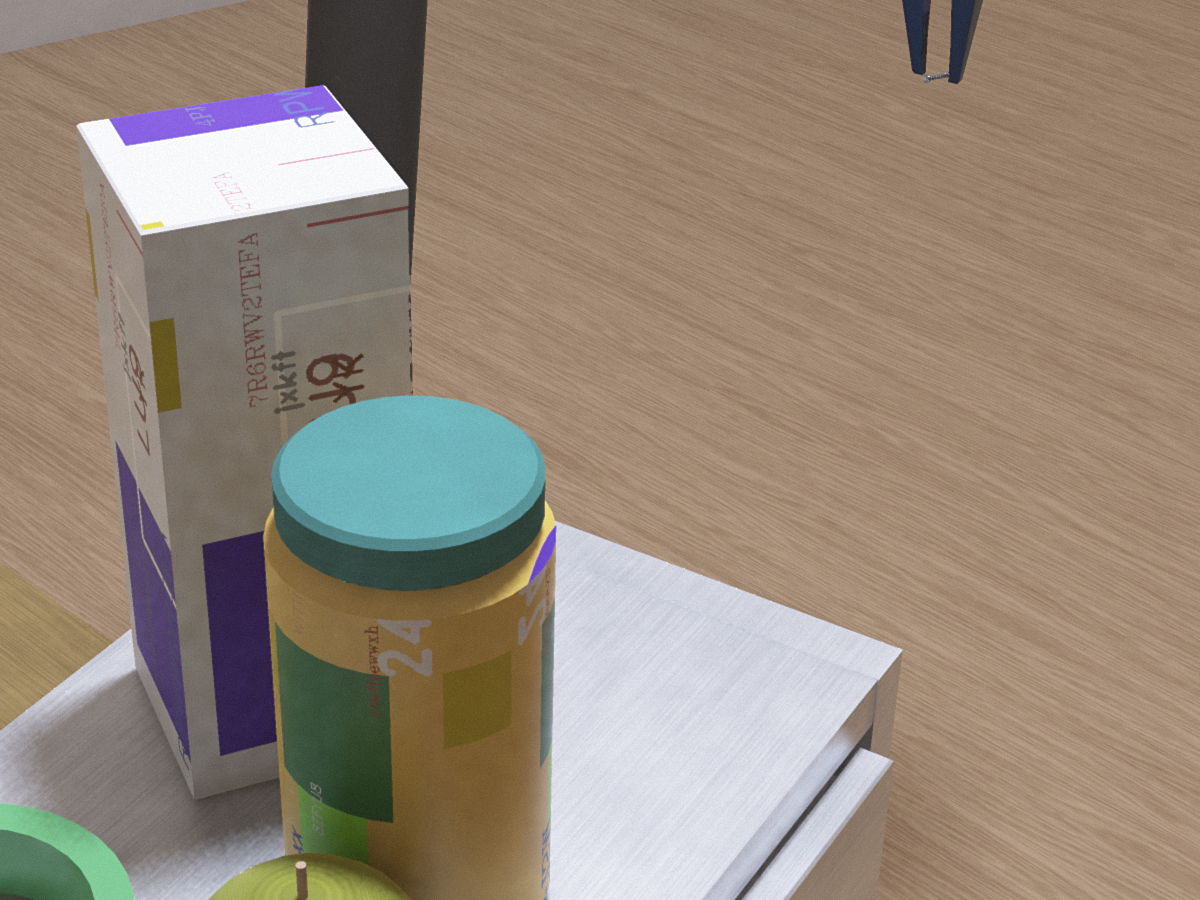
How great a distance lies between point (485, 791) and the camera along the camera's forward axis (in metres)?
0.578

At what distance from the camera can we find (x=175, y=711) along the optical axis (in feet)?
2.173

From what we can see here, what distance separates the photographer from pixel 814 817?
27.36 inches

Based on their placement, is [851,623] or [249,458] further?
[851,623]

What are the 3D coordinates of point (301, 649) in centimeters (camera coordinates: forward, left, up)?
(55.8, 7.2, -4.8)

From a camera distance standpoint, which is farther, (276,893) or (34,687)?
(34,687)

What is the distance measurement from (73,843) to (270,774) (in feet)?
0.238

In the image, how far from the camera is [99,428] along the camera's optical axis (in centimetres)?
348.5

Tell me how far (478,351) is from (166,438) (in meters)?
3.110

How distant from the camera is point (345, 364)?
23.91 inches

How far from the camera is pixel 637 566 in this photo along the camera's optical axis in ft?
2.509

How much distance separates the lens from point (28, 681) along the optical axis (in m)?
1.505

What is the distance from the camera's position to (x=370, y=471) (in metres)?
0.557

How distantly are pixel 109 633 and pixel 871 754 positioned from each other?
2.469 meters

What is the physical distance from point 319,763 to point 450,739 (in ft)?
0.118

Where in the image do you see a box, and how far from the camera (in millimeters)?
(225, 368), 593 millimeters

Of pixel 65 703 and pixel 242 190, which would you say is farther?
pixel 65 703

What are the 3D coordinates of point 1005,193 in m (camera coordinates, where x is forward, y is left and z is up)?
(4.216, -0.741, 0.469)
